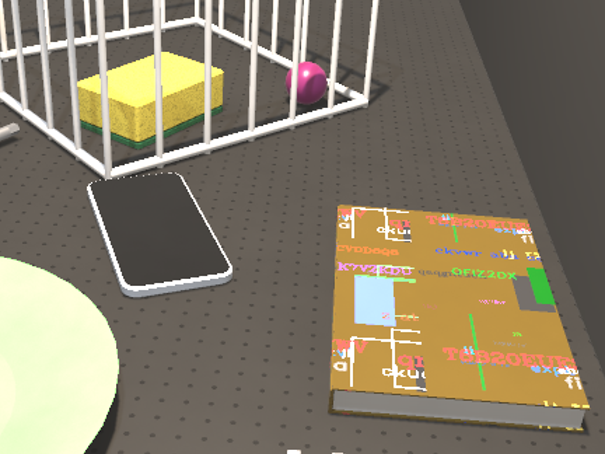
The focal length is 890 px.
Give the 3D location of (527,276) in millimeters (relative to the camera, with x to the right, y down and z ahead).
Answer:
(146, 32, 576)

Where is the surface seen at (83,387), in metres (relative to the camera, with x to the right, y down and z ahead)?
(-0.112, 0.082, 0.462)

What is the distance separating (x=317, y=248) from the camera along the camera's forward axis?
24.50 inches

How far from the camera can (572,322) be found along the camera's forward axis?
0.56 m

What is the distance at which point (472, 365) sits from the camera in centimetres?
49.4

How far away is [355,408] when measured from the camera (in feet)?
1.57

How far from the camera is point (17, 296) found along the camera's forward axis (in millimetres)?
529

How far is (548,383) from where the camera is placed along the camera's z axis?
0.48 m

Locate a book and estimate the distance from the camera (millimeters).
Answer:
[447, 322], 527 millimeters

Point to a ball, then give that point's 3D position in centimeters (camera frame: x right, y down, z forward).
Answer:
(308, 83), at (0.6, -13.2, 81.8)

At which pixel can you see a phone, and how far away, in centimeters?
(157, 236), 60.8 centimeters

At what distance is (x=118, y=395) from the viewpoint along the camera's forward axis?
1.581 ft

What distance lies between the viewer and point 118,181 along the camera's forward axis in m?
0.67
